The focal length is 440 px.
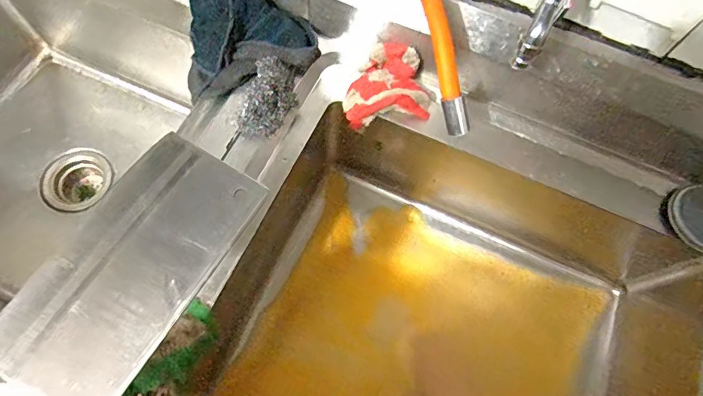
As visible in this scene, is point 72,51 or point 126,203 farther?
point 72,51

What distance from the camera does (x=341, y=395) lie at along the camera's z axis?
650 millimetres

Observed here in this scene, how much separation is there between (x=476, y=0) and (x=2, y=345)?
0.534m

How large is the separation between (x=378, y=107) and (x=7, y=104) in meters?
0.713

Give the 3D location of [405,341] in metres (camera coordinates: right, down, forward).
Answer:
(0.084, 0.220, 0.680)

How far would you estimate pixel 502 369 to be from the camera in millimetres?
644

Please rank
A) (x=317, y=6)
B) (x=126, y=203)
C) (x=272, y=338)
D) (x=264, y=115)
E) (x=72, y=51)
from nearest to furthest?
(x=126, y=203)
(x=264, y=115)
(x=317, y=6)
(x=272, y=338)
(x=72, y=51)

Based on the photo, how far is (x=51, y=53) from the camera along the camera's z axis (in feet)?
2.804

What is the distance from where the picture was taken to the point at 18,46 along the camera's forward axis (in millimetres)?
801

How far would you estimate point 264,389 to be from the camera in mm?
630

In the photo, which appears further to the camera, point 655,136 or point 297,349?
point 297,349

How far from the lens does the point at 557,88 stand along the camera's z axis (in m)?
0.525

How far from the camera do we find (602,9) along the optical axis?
0.462 meters

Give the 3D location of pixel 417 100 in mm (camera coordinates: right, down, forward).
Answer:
(80, -119, 542)

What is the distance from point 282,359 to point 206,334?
8.51 inches

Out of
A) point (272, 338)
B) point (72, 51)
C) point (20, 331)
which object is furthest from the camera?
point (72, 51)

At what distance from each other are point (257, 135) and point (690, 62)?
0.491 meters

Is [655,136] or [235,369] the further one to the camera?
[235,369]

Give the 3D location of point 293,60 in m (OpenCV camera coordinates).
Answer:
(-0.078, -0.183, 0.589)

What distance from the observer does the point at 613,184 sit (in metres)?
0.566

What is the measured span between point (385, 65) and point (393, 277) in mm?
330

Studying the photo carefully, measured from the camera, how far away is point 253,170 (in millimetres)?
529

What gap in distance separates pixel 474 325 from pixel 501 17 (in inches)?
17.28
